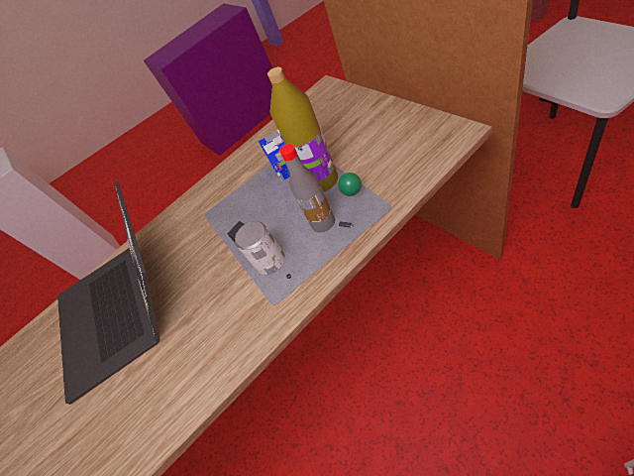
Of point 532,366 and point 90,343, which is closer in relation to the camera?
point 90,343

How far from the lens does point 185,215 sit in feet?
3.555

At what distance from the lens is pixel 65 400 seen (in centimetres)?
82.5

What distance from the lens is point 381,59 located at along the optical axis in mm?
1160

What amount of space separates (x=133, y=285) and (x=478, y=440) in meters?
1.089

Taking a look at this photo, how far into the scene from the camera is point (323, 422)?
4.334 feet

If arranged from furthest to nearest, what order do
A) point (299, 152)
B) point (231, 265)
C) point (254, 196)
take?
1. point (254, 196)
2. point (231, 265)
3. point (299, 152)

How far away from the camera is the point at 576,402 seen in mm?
1133

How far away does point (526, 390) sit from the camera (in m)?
1.189

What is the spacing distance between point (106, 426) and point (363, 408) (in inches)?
32.22

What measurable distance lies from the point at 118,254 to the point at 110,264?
4.2 centimetres

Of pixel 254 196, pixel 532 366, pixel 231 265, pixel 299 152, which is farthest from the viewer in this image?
pixel 532 366

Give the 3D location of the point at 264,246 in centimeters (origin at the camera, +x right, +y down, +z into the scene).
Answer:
(-10.8, 1.8, 79.5)

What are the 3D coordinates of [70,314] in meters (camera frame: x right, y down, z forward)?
(-0.629, 0.196, 0.977)

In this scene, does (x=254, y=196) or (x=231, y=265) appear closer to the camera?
(x=231, y=265)

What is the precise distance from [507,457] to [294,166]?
41.09 inches

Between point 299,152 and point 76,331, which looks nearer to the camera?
point 299,152

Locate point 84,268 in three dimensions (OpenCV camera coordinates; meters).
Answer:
(-1.217, 0.158, 2.002)

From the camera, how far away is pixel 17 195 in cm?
165.7

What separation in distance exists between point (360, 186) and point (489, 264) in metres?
0.832

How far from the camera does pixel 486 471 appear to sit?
3.622 feet

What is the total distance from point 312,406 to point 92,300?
80.9 centimetres

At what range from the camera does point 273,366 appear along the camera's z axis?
4.924 feet
